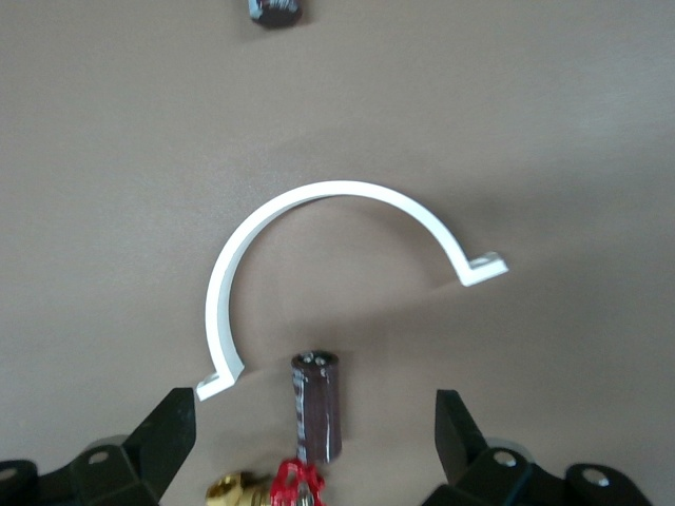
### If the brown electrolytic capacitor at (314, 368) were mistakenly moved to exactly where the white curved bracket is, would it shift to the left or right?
right

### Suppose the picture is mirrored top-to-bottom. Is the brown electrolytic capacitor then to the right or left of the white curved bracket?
left

